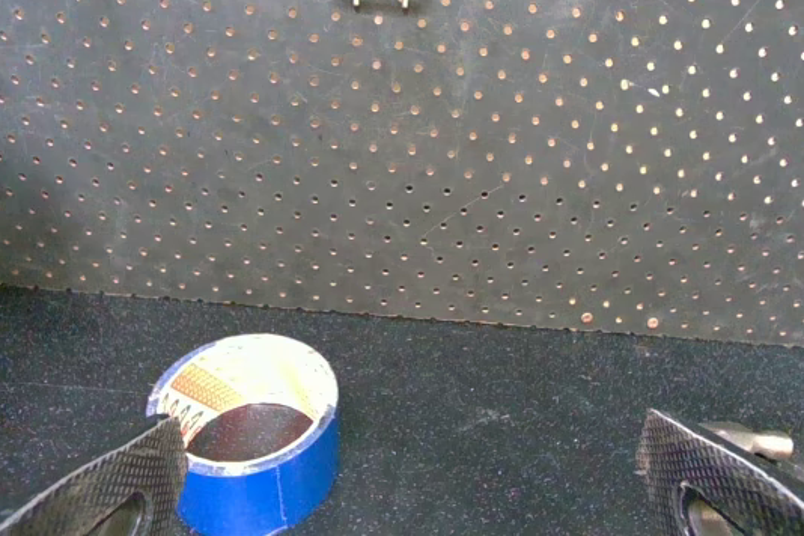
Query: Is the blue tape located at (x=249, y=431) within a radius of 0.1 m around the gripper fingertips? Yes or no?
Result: No.
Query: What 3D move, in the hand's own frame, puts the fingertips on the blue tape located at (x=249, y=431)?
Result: Left: 0.096 m, down: 0.139 m and forward: 0.127 m.
